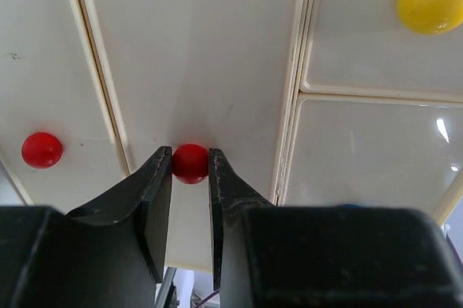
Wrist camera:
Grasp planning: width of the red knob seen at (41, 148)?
1.9 cm

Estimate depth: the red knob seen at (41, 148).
15.7 cm

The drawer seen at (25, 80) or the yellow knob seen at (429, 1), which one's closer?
the yellow knob

